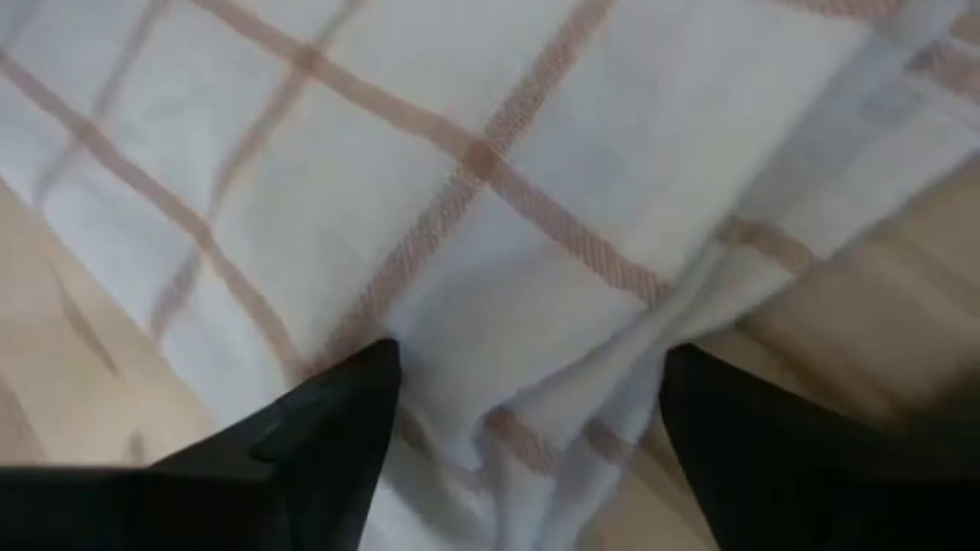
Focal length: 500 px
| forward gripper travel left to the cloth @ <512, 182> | 0.015 meters. |
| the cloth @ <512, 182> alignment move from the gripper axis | 0.005 meters to the left and 0.037 meters up. |
